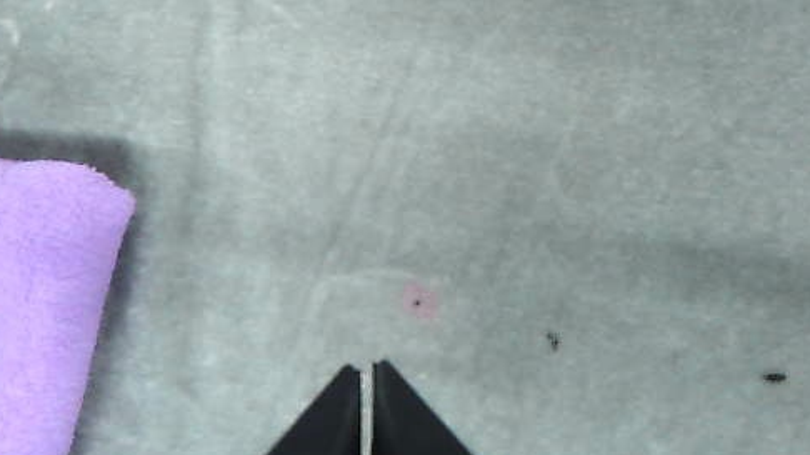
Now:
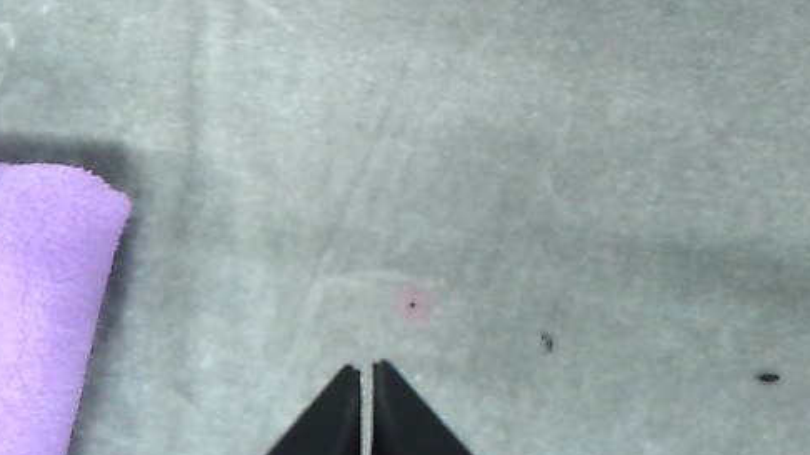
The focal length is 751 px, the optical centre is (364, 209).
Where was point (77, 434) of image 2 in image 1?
[80, 431]
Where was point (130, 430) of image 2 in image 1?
[134, 428]
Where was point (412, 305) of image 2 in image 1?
[417, 304]
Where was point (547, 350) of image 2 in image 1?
[552, 350]
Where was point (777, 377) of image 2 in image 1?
[783, 377]
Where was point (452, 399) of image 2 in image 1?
[457, 398]
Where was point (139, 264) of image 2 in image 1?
[142, 261]
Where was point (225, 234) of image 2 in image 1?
[229, 231]
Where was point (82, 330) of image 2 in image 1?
[86, 328]
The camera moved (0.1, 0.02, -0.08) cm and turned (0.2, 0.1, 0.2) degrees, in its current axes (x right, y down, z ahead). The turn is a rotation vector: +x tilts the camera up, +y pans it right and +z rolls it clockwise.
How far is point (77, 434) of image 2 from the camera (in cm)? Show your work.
In image 1: (80, 431)
Lens distortion: small
Corrected for the turn = (80, 431) rotated by (-0.2, -0.1, -0.2) degrees = (79, 435)
Disparity in x = 79 − 77 = 2 px, too small to triangulate
Depth ≈ 22.0 cm
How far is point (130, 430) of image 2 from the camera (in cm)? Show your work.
In image 1: (134, 428)
Lens distortion: small
Corrected for the turn = (134, 428) rotated by (-0.2, -0.1, -0.2) degrees = (133, 432)
Disparity in x = 133 − 130 = 3 px, too small to triangulate
Depth ≈ 21.7 cm
